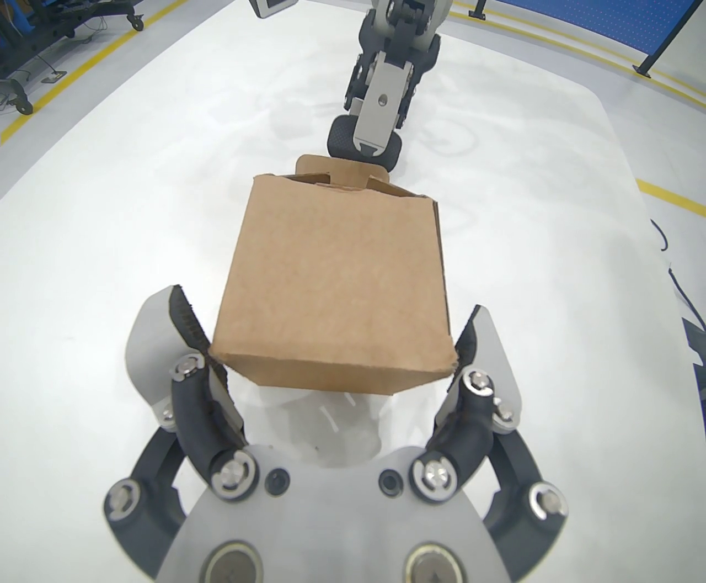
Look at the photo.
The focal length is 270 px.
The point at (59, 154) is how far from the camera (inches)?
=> about 8.3 in
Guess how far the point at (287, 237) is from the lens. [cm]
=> about 10.5 cm
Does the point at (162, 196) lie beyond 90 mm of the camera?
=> yes
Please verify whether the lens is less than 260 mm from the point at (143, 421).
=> yes
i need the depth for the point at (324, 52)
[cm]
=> about 32.0 cm
